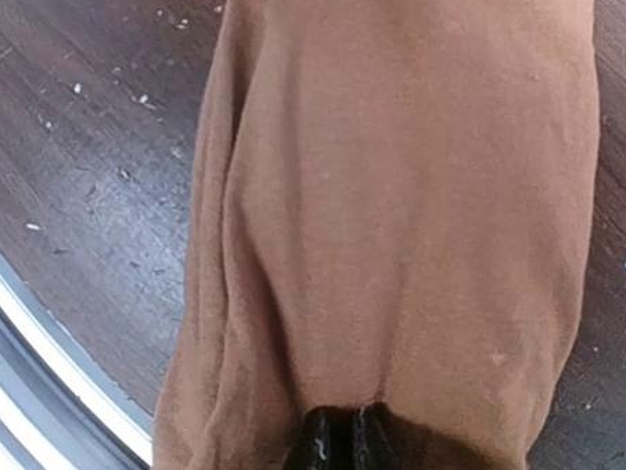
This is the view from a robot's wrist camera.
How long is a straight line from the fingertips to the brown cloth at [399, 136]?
The brown cloth at [399, 136] is 6.4 cm away.
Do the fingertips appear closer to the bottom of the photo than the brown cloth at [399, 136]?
Yes.
